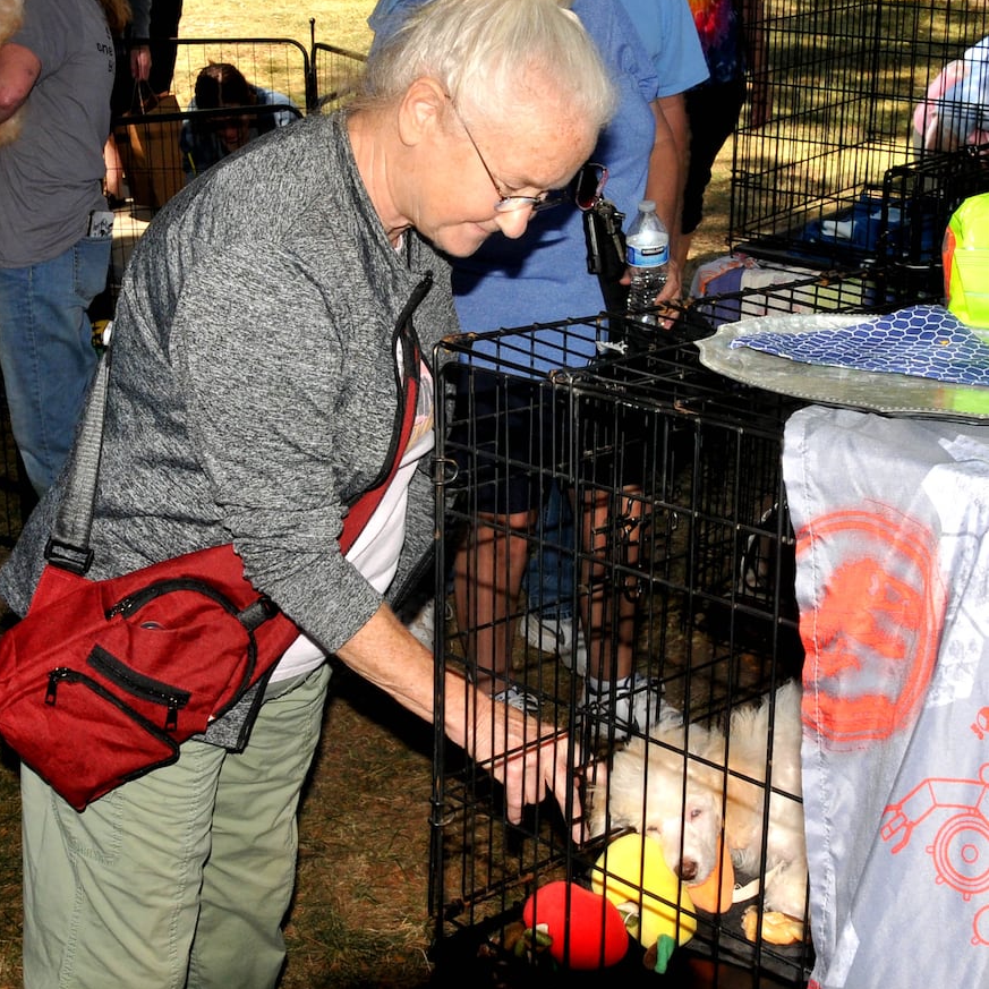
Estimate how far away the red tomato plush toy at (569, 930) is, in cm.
258.0
